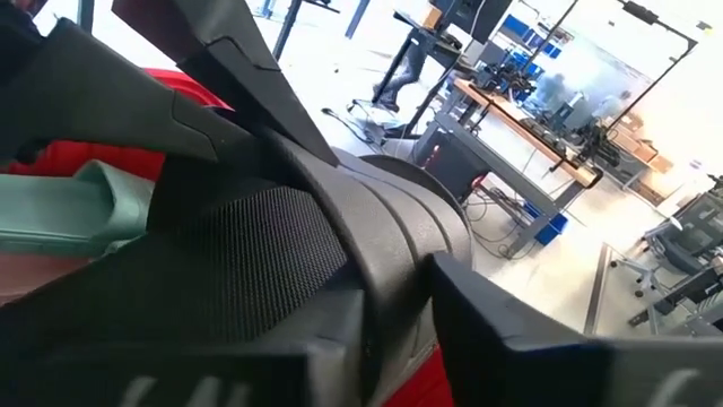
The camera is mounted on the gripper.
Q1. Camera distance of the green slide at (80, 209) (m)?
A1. Approximately 0.36m.

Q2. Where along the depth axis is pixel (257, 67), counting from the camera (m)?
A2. It's roughly 0.12m from the lens.

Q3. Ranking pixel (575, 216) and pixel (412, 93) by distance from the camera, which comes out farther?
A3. Pixel (575, 216) is further.

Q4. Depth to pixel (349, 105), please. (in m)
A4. Estimated at 3.59m.

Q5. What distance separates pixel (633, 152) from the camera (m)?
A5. Depth: 3.81m.

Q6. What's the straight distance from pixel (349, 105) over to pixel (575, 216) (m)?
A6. It's about 3.28m.

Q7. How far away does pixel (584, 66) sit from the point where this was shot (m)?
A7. Estimated at 3.59m.

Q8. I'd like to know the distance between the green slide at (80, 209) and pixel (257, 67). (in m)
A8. ~0.35m

